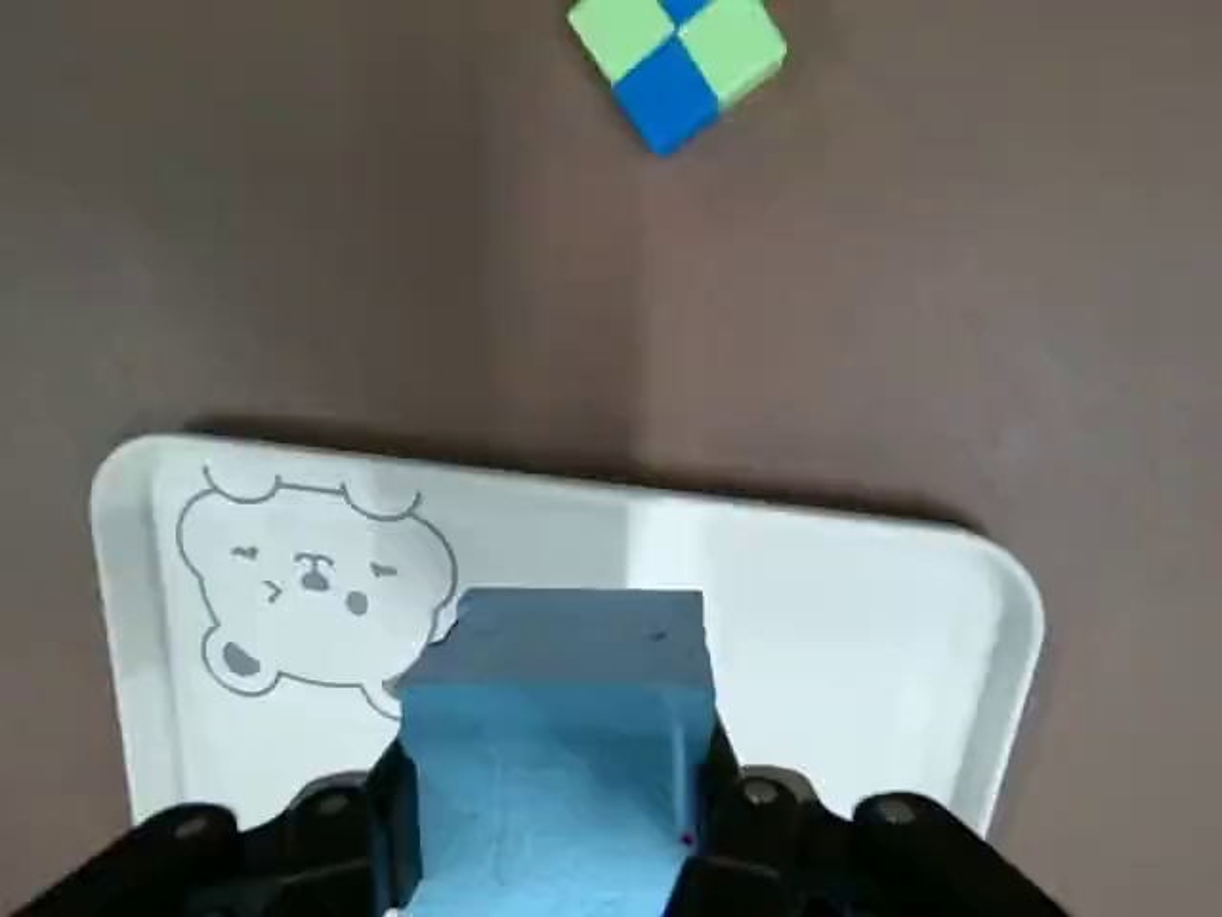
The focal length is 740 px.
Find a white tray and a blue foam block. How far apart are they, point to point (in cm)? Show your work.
White tray: pixel (875, 640), depth ~ 23.5 cm
Blue foam block: pixel (558, 730), depth ~ 11.6 cm
Difference across the image ~ 9.3 cm
Depth difference = 23.5 - 11.6 = 11.9 cm
Distance = sqrt(difference across the image**2 + depth difference**2) = sqrt(9.3**2 + 11.9**2) = 15.1 cm
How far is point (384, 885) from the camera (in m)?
0.105
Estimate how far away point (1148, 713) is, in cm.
23.2
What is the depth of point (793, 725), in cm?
24.8
